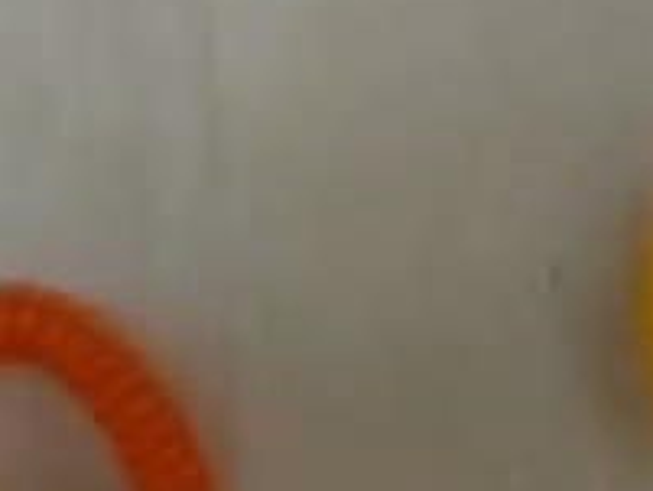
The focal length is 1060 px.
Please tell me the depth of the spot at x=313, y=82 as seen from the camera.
About 6.0 inches.
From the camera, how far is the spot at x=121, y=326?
About 5.9 inches.
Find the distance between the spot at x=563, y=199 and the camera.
About 6.1 inches.
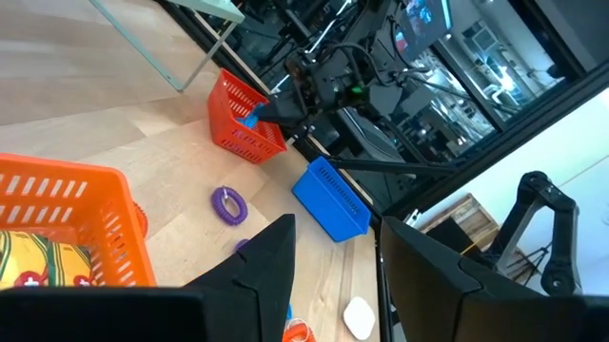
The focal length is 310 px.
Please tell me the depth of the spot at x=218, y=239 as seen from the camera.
About 14.1 inches.
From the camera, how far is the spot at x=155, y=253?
About 11.2 inches.
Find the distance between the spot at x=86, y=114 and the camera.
About 13.0 inches.
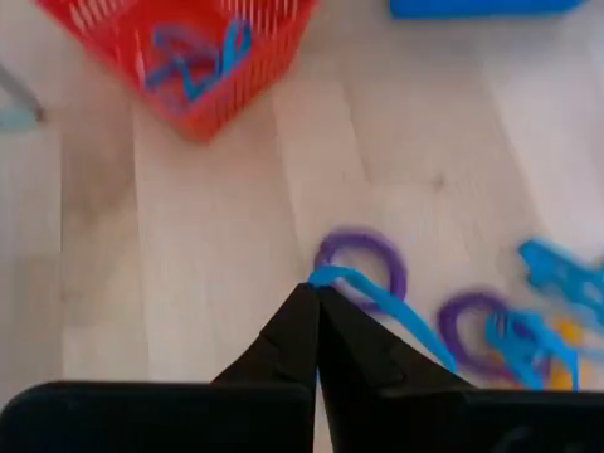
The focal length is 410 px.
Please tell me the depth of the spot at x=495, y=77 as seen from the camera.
About 11.4 inches.
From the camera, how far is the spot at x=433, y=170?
About 10.5 inches.
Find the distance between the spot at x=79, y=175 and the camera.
About 10.4 inches.
